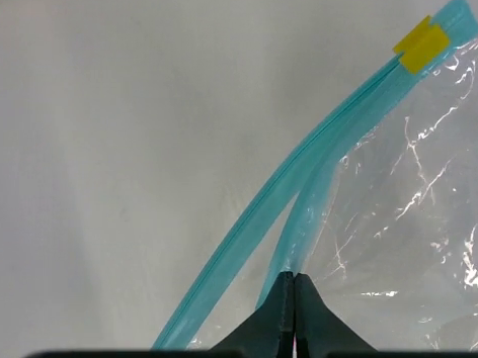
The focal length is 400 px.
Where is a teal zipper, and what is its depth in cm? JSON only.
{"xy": [361, 111], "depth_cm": 20.3}
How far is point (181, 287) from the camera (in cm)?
24.3
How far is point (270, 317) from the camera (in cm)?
10.0
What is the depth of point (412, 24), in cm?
19.2
